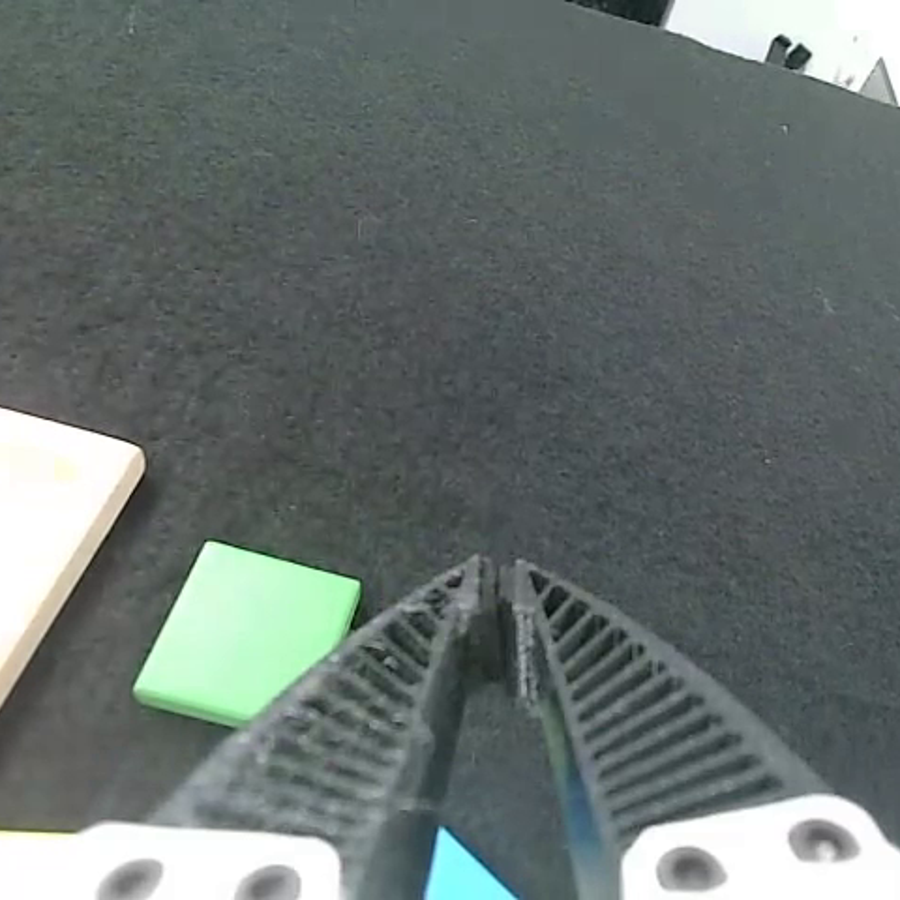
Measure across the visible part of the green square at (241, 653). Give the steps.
True size ~ 3.5 cm
Edge pixels: (209, 719), (287, 563)
Size in the image = sqrt((287 - 209)**2 + (719 - 563)**2) = 174 px
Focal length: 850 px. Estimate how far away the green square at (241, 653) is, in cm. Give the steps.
Distance from the camera = focal length * true size / size in the image = 850 * 3.5 / 174 = 17.1 cm
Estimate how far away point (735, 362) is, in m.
0.265
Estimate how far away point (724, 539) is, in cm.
22.8
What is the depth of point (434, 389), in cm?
23.3
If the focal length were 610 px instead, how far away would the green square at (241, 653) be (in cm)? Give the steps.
Distance from the camera = focal length * true size / size in the image = 610 * 3.5 / 174 = 12.3 cm
